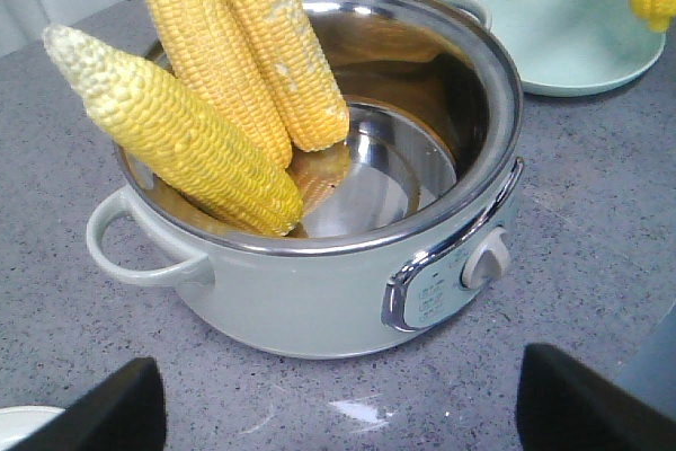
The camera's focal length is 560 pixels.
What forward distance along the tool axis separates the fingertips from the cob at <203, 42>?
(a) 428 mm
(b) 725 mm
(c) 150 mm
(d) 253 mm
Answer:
(d) 253 mm
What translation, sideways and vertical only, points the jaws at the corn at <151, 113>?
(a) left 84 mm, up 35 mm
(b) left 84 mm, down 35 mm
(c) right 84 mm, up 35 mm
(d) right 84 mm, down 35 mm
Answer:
(a) left 84 mm, up 35 mm
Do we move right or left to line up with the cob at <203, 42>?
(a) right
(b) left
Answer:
(b) left
